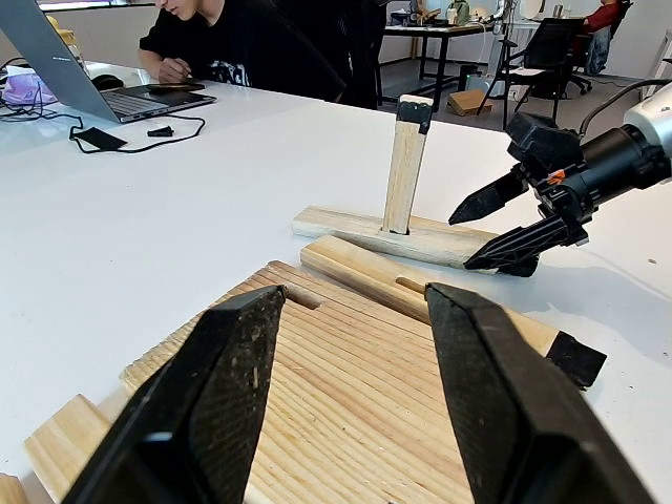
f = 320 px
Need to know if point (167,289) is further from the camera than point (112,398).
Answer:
Yes.
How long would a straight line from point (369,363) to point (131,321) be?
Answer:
0.201 m.
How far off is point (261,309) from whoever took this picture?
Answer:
0.083 m.
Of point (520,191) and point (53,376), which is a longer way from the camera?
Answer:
Point (520,191).
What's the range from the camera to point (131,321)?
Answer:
0.263 m.
